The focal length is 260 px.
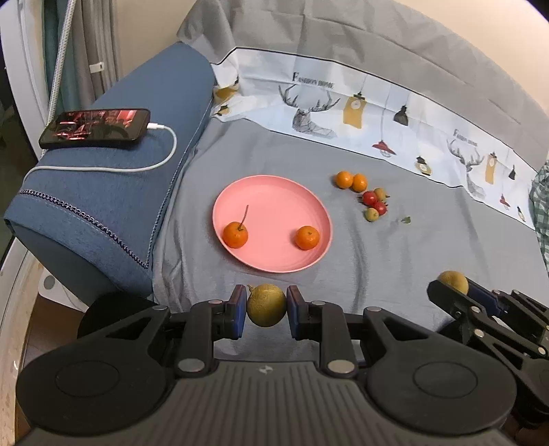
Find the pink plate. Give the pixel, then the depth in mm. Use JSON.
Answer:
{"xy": [274, 191], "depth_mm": 472}

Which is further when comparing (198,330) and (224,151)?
(224,151)

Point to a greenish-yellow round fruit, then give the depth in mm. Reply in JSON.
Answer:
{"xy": [266, 309], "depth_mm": 127}

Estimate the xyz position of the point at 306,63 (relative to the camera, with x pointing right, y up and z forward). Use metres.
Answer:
(0.110, 0.469, 0.606)

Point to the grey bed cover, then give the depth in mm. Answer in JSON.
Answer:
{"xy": [411, 260], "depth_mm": 441}

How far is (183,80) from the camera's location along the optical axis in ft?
1.446

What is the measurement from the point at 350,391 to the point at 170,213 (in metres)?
0.384

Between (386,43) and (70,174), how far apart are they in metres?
0.804

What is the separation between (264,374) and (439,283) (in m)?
0.165

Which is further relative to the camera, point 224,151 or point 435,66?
point 435,66

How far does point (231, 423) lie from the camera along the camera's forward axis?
4.1 cm

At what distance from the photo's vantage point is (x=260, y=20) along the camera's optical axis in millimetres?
515

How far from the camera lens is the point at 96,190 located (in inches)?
9.20

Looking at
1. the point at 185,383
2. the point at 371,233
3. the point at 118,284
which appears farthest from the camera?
the point at 371,233

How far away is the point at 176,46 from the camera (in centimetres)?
53.3

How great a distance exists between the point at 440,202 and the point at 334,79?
45.1 cm

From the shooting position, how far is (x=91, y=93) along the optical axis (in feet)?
1.974

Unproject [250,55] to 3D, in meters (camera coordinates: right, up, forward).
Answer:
(-0.047, 0.478, 0.581)

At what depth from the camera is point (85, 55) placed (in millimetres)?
487

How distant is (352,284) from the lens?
394 mm
